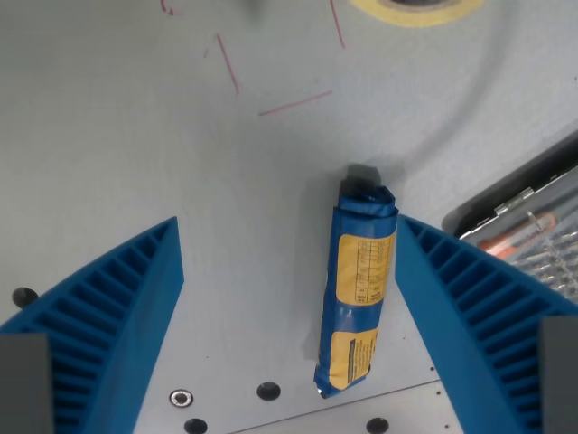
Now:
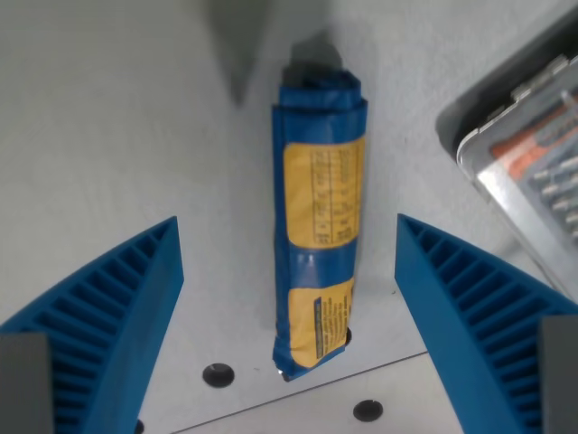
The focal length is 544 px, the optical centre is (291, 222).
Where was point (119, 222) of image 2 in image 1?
[213, 276]
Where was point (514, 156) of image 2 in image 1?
[494, 251]
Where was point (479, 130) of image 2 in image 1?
[471, 231]
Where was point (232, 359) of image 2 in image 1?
[280, 380]
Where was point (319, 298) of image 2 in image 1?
[353, 340]
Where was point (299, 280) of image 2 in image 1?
[340, 326]
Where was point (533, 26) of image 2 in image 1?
[511, 165]
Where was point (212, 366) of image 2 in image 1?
[263, 384]
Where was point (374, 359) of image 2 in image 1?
[385, 386]
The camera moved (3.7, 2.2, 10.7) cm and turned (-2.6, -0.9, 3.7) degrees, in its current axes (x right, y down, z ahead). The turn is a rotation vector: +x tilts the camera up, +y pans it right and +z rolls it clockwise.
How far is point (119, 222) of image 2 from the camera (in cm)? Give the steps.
Same point in image 1: (213, 276)
Lens distortion: small
Without the rotation = (213, 276) rotated by (2.6, 0.9, -3.7) degrees = (225, 256)
Shift in x = 225 - 119 = 106 px
Pixels from centre = 225 - 291 = -66 px
Depth = (focal length × move right - pixels from centre × move ahead) / shift = (544 × 3.7 - (-66) × 10.7) / 106 = (2012.8 - (-706.2)) / 106 = 2719 / 106 = 25.7 cm
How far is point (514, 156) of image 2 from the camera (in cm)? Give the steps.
Same point in image 1: (494, 251)
Lens distortion: small
Without the rotation = (494, 251) rotated by (2.6, 0.9, -3.7) degrees = (504, 213)
Shift in y = 213 - 156 = 57 px
Pixels from centre = 213 - 222 = -9 px
Depth = (focal length × move down - pixels from centre × move ahead) / shift = (544 × 2.2 - (-9) × 10.7) / 57 = (1196.8 - (-96.3)) / 57 = 1293.1 / 57 = 22.7 cm
